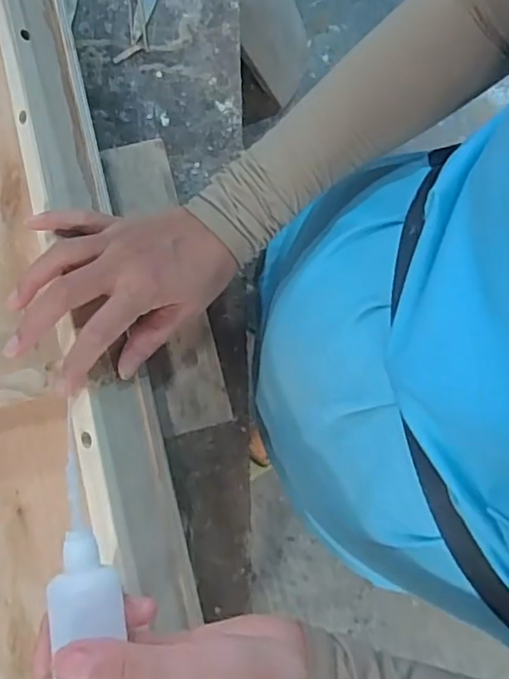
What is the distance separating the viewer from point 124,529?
0.353 metres

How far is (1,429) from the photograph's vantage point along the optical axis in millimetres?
422

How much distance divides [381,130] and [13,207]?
0.887 ft

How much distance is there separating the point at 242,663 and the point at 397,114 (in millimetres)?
303

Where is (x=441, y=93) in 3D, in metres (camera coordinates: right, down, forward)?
(0.114, -0.153, 0.361)

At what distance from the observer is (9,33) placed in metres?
0.353

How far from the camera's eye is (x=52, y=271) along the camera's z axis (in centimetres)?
34.3

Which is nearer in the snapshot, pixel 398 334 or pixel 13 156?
pixel 398 334

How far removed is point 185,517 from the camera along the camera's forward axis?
46.6 cm

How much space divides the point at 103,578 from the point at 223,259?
0.187 meters

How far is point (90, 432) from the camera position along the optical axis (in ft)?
1.163

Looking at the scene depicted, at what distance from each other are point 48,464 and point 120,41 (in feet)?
1.168

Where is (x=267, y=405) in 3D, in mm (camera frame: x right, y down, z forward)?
(5, 38, 405)

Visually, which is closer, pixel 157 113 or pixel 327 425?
pixel 327 425

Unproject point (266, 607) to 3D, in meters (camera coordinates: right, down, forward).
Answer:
(0.007, 0.505, 1.314)

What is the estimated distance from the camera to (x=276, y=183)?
37.3 cm

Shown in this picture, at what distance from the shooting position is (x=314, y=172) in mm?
372

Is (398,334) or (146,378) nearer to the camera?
(398,334)

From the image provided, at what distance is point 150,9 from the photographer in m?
0.481

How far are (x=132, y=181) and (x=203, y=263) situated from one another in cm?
9.7

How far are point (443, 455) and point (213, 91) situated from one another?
351mm

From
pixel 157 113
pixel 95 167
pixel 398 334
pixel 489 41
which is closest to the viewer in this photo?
pixel 398 334

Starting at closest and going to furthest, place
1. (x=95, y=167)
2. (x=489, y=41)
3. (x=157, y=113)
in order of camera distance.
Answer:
(x=489, y=41) < (x=95, y=167) < (x=157, y=113)
